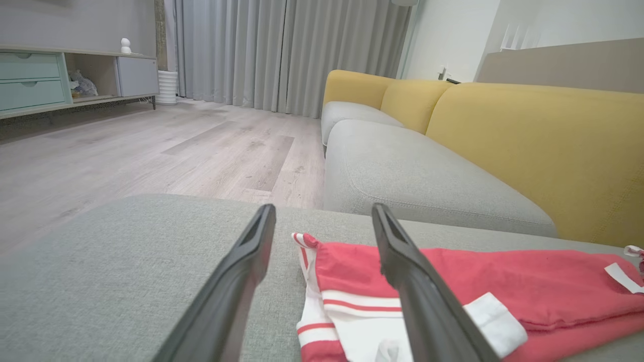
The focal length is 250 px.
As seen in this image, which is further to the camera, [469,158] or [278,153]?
[278,153]

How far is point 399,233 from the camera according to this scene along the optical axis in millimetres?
86

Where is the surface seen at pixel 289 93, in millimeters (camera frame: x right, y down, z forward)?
(-445, -1361, 3395)

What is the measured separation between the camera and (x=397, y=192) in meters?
0.569

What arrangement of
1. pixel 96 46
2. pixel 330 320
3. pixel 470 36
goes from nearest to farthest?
pixel 330 320 < pixel 470 36 < pixel 96 46

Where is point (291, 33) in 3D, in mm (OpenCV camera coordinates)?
(-392, -2021, 3113)

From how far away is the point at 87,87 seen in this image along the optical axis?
70.90 inches

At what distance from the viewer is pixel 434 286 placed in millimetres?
66

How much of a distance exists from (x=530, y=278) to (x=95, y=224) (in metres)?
0.487

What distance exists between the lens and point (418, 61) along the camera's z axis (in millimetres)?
2617

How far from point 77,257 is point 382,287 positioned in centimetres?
28.9

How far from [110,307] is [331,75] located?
2826mm

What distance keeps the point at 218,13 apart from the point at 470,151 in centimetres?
341.8

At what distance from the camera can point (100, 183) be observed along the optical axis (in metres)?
1.029

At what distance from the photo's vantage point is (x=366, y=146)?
864 mm

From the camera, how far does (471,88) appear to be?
1.225m

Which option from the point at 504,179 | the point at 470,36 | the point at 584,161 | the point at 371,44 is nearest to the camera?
the point at 584,161

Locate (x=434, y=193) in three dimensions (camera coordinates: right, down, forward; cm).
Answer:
(27.1, 0.5, 58.6)

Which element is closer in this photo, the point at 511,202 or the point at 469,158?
the point at 511,202

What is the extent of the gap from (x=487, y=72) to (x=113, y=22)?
3.089 metres

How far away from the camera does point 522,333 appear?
168 mm

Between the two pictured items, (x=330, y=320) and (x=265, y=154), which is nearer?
(x=330, y=320)

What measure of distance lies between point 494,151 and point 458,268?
0.911 metres
